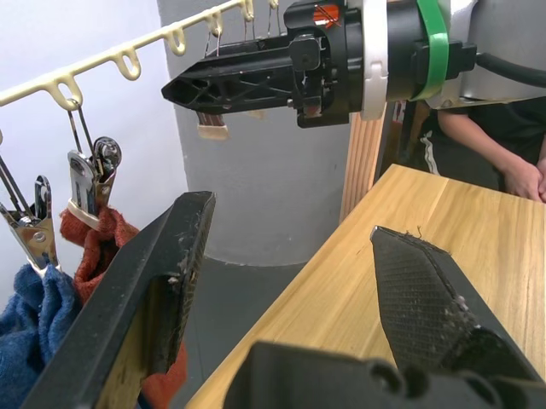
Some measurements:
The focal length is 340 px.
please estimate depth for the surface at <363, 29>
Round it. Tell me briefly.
15 centimetres or so.
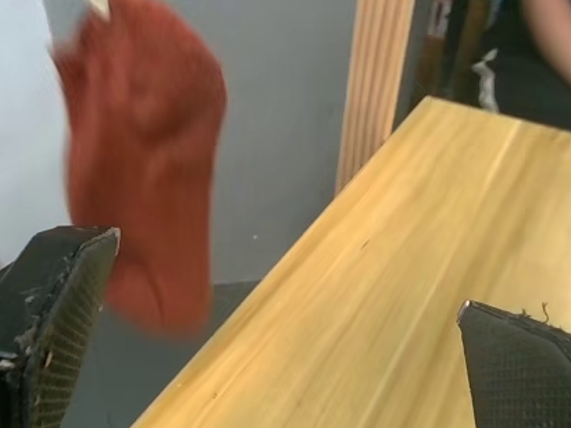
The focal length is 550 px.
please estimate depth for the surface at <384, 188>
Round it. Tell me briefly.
46 centimetres or so.
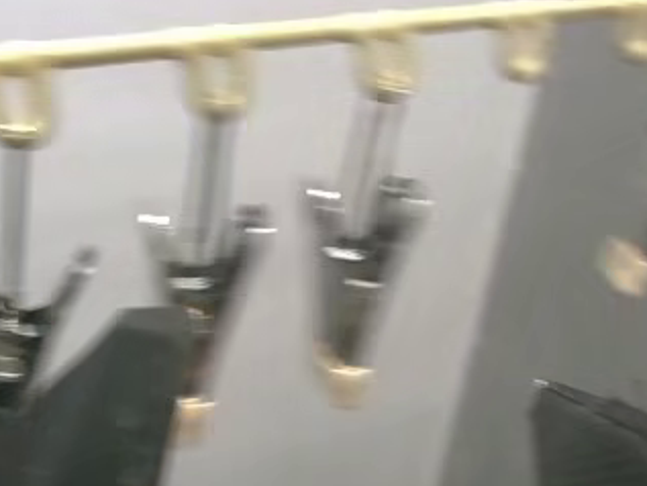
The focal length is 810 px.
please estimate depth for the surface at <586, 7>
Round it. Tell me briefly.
22 centimetres or so.
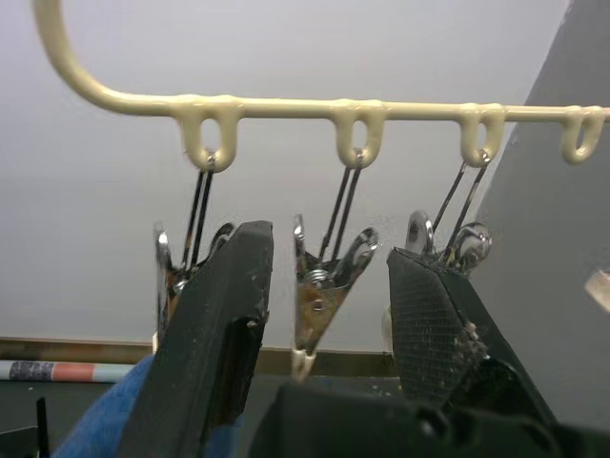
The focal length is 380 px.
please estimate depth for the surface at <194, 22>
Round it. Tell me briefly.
50 centimetres or so.
